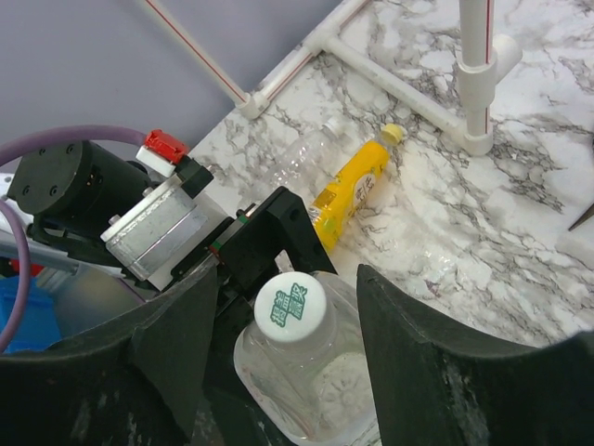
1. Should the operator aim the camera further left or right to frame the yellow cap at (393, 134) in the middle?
Right.
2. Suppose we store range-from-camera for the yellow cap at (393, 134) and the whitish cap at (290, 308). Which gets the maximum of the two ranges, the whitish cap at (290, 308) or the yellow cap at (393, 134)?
The yellow cap.
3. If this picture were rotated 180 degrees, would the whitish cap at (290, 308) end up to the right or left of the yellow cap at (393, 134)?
Right.
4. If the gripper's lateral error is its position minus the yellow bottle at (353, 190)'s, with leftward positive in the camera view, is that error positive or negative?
Positive.
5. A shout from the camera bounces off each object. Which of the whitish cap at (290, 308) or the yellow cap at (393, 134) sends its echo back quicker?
The whitish cap.
